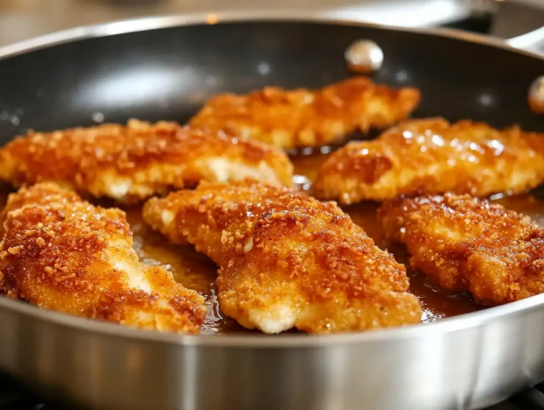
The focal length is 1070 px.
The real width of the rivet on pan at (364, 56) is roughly 2.1 centimeters.
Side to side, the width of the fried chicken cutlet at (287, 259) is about 5.2 centimeters.
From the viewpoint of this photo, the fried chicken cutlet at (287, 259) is 39.7 centimeters away.
